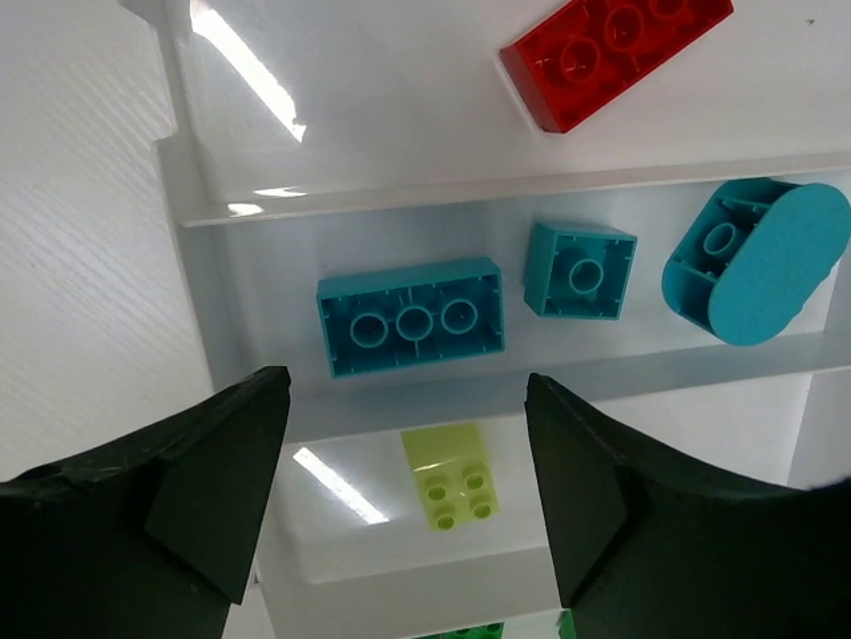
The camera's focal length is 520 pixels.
Determine if the end effector, advanced 7 centimetres along its pointing direction, would still be short of the blue brick at pixel (x=427, y=313). Answer in JSON.
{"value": false}
Which side of the fingers is the blue brick at pixel (x=427, y=313) on, and how far over (centimeters)? Answer in JSON. Positive means right.
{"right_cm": 0.6}
